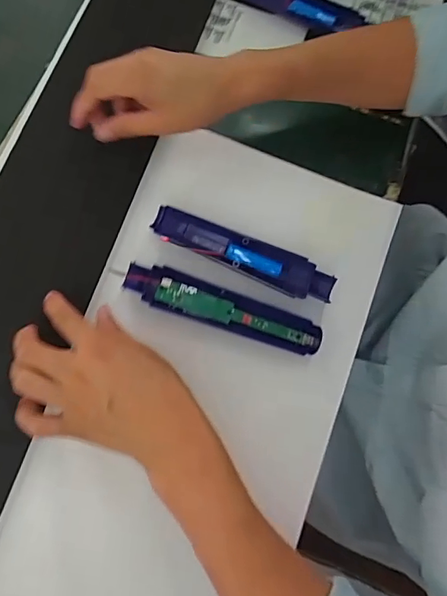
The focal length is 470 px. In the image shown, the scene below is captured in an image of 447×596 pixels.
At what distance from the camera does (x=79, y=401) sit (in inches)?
13.40

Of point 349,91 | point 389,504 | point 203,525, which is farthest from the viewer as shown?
point 389,504

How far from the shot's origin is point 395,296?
583mm

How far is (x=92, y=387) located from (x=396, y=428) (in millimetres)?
278

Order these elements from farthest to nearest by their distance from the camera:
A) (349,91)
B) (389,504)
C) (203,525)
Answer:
(389,504), (349,91), (203,525)

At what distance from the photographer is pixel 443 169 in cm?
116.3

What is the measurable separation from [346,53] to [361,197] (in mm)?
147

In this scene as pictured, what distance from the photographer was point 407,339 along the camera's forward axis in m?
0.474

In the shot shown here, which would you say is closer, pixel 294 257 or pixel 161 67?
pixel 161 67

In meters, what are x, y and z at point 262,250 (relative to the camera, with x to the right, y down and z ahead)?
(0.033, -0.048, 0.432)

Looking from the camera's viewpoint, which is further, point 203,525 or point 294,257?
point 294,257

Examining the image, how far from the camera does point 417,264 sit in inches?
23.61

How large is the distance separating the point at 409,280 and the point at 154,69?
1.298 ft

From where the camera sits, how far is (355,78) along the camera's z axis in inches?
14.92

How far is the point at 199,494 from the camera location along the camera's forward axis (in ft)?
1.075

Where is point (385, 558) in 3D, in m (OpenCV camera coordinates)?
(0.155, 0.251, 0.554)

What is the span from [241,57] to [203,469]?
0.313 metres

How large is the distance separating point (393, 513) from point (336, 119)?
364 millimetres

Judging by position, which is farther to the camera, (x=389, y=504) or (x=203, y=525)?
(x=389, y=504)

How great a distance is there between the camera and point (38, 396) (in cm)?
34.1

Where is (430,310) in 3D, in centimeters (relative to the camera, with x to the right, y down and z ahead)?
(17.8, 0.4, 45.0)

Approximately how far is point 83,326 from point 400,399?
0.962 feet

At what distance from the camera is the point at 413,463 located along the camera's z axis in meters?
0.439
